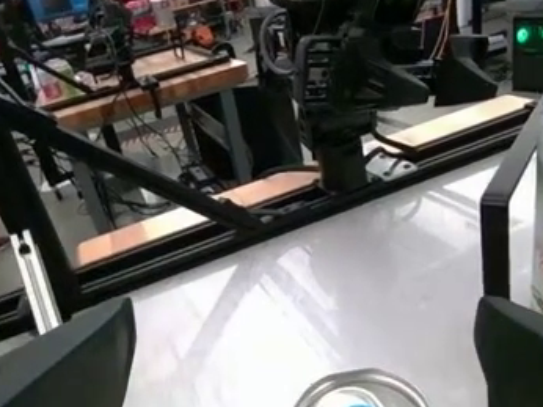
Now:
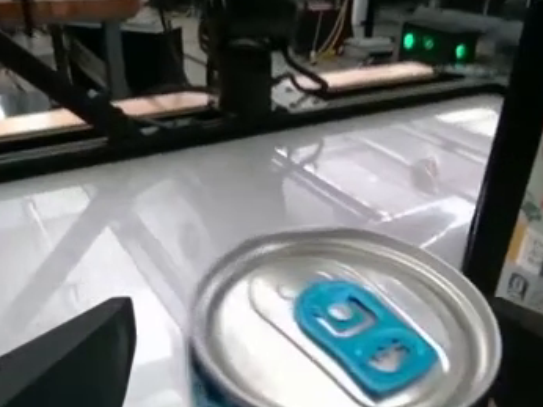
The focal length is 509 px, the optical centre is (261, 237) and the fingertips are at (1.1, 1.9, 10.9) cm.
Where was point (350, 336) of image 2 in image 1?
out of view
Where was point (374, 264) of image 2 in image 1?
[381, 387]
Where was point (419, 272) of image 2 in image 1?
[404, 389]
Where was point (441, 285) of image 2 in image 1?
[414, 395]
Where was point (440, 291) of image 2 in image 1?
[413, 399]
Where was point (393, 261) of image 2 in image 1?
[391, 384]
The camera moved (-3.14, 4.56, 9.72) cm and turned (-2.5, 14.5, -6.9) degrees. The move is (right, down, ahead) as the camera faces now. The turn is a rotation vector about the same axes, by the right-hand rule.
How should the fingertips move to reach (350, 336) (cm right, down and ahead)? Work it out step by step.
Match in image 1: out of view, so can't triangulate
Estimated depth ~ 7.9 cm
Right of the camera = (x - centre x) * depth / focal length = (350 - 261) * 7.9 / 509 = 1.4 cm
Down from the camera = (y - centre y) * depth / focal length = (336 - 237) * 7.9 / 509 = 1.5 cm
Offset = (right, down, depth) - fingertips = (1.4, 1.5, 7.9) - (1.1, 1.9, 10.9) = (0.3, -0.4, -3.0) cm
Between the fingers? maybe
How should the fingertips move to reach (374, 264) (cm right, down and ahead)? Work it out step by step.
Match in image 1: (381, 387)
Lens distortion: small
With the camera's turn undone = (381, 387) rotated by (2.5, -14.5, 6.9) degrees = (233, 365)
Disparity in x = 233 - 374 = -141 px
Pixels from centre = 233 - 261 = -28 px
Depth = (focal length * move right - pixels from centre * move ahead) / disparity = (509 * (-3.14) - (-28) * 9.72) / (-141) = (-1598.26 - (-272.16)) / (-141) = -1326.1 / (-141) = 9.4 cm
Right of the camera = (x - centre x) * depth / focal length = (374 - 261) * 9.4 / 509 = 2.1 cm
Down from the camera = (y - centre y) * depth / focal length = (264 - 237) * 9.4 / 509 = 0.5 cm
Offset = (right, down, depth) - fingertips = (2.1, 0.5, 9.4) - (1.1, 1.9, 10.9) = (1.0, -1.4, -1.5) cm
Between the fingers? maybe
